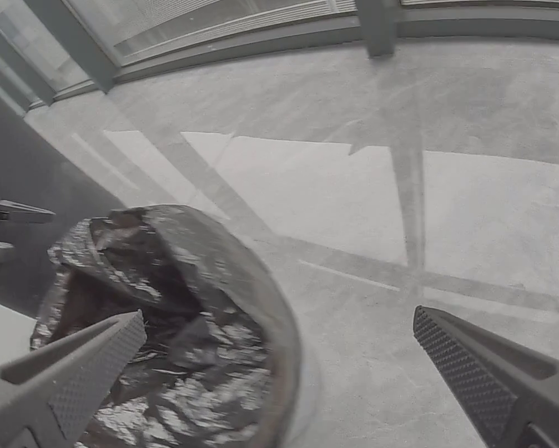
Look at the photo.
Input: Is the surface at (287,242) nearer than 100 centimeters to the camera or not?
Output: Yes.
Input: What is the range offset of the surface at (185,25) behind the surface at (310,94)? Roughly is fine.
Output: About 30 centimeters further away.
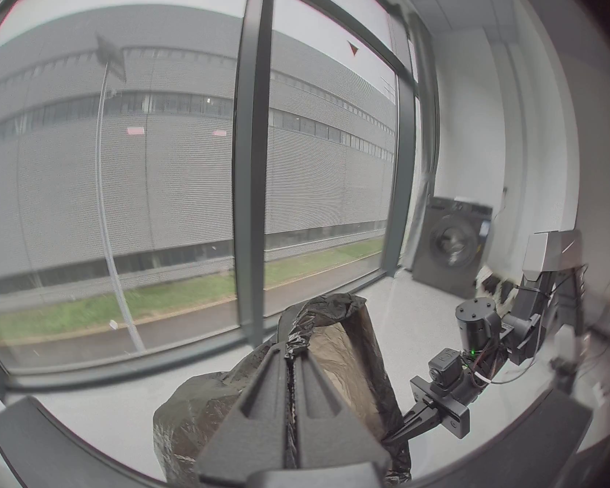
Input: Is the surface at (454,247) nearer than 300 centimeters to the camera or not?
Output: Yes.
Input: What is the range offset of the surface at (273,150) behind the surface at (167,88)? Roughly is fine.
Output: About 35 centimeters further away.
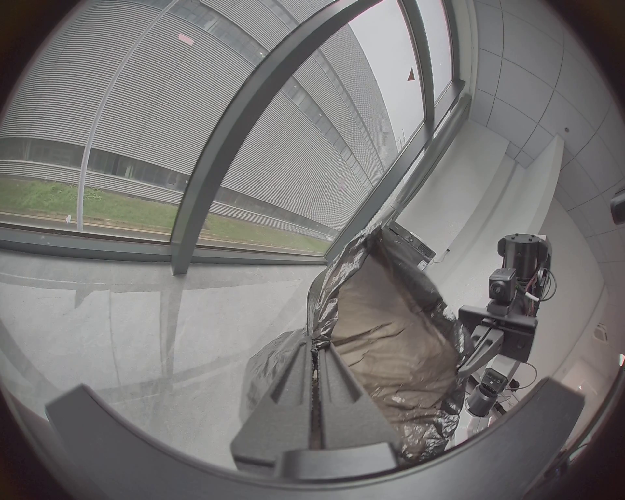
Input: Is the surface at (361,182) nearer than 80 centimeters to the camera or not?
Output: No.
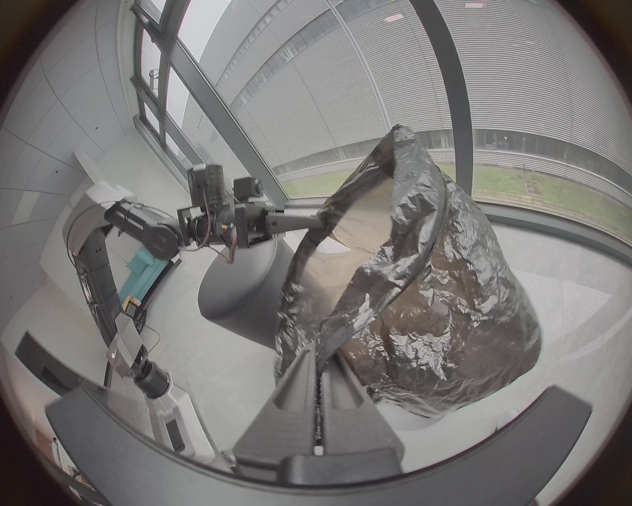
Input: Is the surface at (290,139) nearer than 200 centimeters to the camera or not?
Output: Yes.
